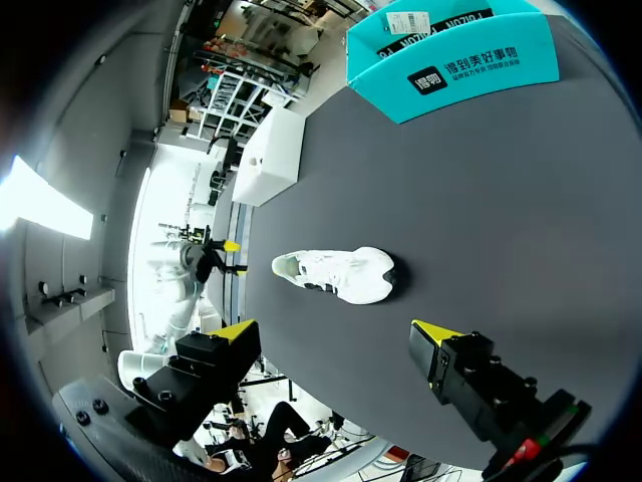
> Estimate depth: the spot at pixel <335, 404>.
Approximately 0.43 meters
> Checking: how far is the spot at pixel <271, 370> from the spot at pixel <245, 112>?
Approximately 4.28 meters
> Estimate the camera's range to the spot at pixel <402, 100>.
Approximately 0.32 meters
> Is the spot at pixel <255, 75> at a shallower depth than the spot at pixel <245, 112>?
Yes
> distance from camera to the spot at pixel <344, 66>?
Approximately 2.03 meters
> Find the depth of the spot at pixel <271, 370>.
Approximately 1.86 meters
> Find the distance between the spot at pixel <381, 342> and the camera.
Approximately 0.37 meters
